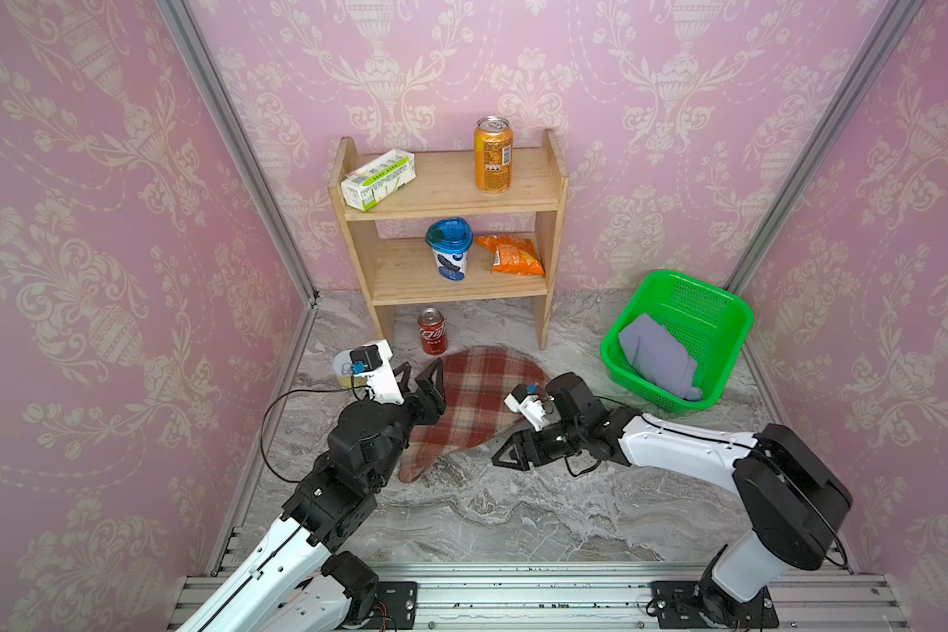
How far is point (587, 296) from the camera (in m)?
1.23
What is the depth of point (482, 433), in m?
0.92
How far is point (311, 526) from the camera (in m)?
0.49
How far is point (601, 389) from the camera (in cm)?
103.0
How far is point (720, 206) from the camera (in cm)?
105.0
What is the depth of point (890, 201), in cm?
77.0
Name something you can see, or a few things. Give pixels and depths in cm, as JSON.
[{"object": "lavender skirt", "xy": [657, 355], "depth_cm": 99.6}, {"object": "white green tissue box", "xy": [378, 179], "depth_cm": 74.7}, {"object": "orange snack bag", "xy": [512, 255], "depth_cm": 91.8}, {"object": "wooden two-tier shelf", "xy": [392, 273], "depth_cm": 97.3}, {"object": "orange drink can", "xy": [494, 155], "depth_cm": 72.4}]
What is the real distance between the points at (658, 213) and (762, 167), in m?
0.23
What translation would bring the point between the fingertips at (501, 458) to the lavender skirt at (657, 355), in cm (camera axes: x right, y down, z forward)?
35.6, -18.5, 17.1
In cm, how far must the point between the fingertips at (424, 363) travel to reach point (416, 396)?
11.6
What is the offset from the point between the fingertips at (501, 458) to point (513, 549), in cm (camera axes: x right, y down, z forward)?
2.2, 16.6, -1.0
